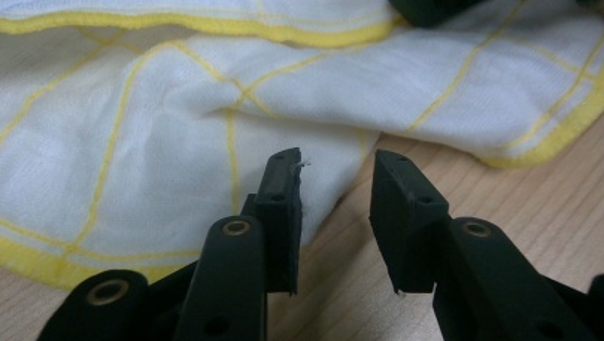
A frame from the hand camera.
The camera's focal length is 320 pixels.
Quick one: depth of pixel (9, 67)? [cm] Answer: Roughly 13.0 cm.
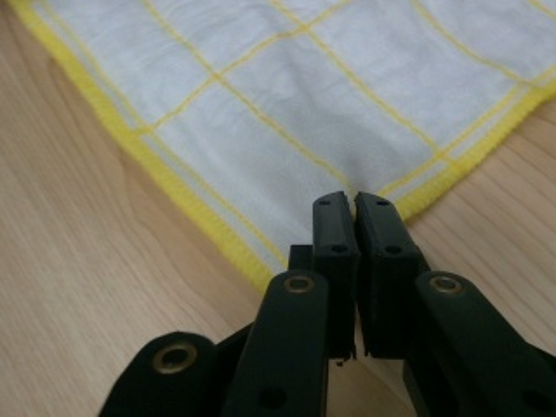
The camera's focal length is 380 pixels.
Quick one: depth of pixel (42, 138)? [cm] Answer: Roughly 15.1 cm.
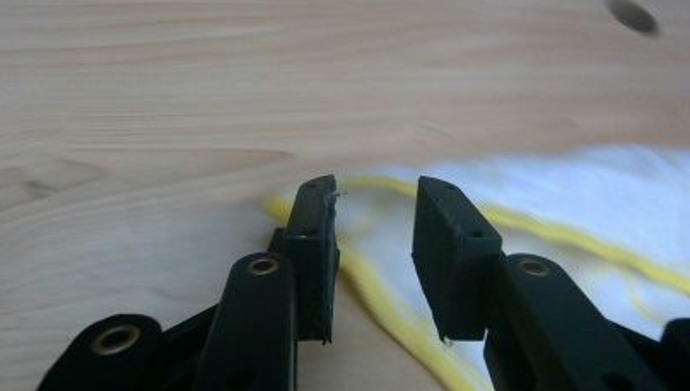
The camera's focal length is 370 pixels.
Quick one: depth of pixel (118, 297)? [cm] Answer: Roughly 11.9 cm.
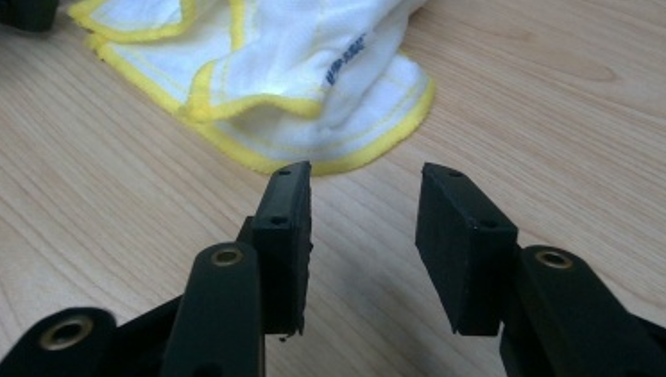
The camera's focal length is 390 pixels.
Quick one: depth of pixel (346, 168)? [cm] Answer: Roughly 15.2 cm.
